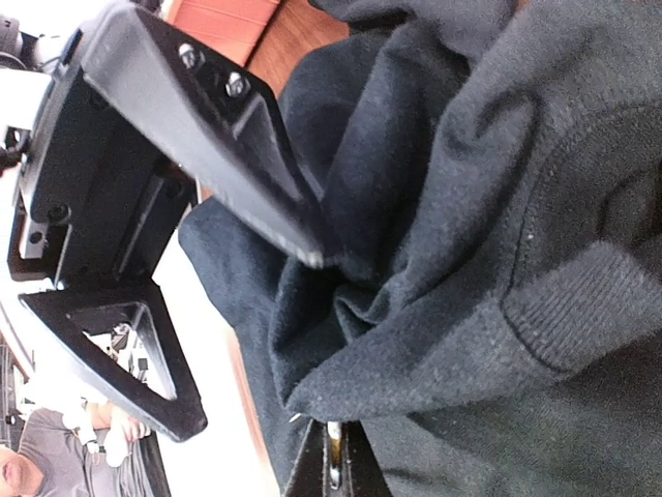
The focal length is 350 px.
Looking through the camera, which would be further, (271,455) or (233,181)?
(271,455)

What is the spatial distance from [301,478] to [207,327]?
1.100 ft

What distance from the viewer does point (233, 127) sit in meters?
0.104

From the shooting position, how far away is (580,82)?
78 millimetres

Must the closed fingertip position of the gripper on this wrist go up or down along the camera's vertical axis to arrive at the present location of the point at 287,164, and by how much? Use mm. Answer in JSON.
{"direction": "up", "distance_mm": 77}

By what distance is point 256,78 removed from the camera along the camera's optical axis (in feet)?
0.343

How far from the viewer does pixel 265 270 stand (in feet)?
0.687

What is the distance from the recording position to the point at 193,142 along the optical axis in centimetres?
6.5

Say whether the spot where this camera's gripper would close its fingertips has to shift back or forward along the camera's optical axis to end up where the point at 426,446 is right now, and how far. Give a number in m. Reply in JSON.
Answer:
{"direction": "forward", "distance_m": 0.038}

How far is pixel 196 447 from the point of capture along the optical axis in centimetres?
41.0

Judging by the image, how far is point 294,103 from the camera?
0.190 m

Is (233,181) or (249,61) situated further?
(249,61)

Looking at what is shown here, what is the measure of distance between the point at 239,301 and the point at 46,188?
163mm

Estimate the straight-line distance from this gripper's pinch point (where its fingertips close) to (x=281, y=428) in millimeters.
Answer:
130

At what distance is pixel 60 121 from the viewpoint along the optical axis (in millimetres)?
70

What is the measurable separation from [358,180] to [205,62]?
75 millimetres

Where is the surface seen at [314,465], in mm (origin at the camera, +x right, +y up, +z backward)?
(-5, -48, -67)

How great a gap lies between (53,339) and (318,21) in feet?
0.876

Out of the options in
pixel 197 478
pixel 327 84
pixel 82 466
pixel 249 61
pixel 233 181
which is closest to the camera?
pixel 233 181

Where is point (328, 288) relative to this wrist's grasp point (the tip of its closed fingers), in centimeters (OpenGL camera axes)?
(-0.5, 3.6, -6.2)

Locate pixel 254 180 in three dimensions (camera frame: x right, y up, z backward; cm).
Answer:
(-1.6, 1.3, -6.7)

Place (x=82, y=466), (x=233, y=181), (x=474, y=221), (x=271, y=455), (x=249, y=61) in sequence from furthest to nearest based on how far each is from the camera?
(x=82, y=466) → (x=249, y=61) → (x=271, y=455) → (x=474, y=221) → (x=233, y=181)

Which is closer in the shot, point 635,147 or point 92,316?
point 635,147

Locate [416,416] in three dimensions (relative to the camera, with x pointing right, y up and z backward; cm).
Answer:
(3.4, -7.2, -13.4)

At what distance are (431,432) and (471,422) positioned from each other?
0.021 m

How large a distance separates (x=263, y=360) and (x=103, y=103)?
0.184 meters

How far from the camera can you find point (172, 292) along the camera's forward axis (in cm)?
50.7
